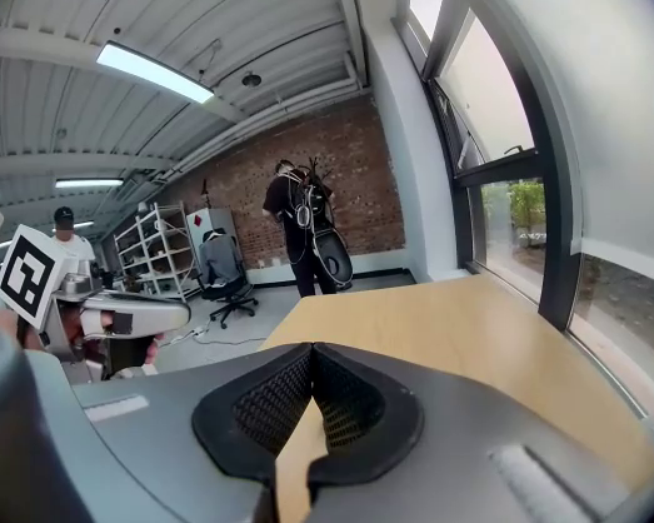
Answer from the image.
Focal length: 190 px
Prompt: What's the camera depth reading for point (239, 90)?
[a] 3.5 meters
[b] 0.9 meters
[c] 1.8 meters
Response: c

Prompt: Report the point-to-point distance between point (266, 183) and point (422, 252).
[a] 2.4 meters
[b] 1.3 meters
[c] 8.1 meters
[d] 4.4 meters
Response: a

Prompt: Check whether the distance from the camera to point (266, 183) exceeds 2 meters.
[a] No
[b] Yes
Response: b

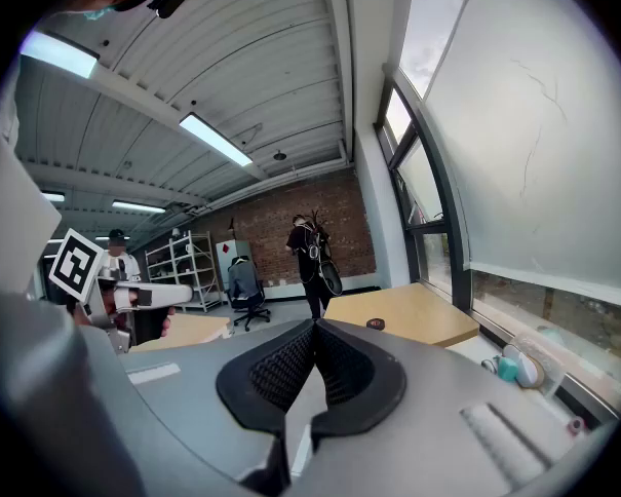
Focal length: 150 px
Prompt: What's the camera depth reading for point (188, 237)?
[a] 2.0 meters
[b] 3.2 meters
[c] 0.7 meters
[d] 1.2 meters
Response: b

Prompt: Report the point-to-point distance between point (399, 230) and point (308, 288).
[a] 0.9 meters
[b] 1.4 meters
[c] 2.2 meters
[d] 3.4 meters
Response: b

Prompt: Check whether the distance from the camera to point (235, 204) exceeds 9 meters.
[a] Yes
[b] No
Response: b

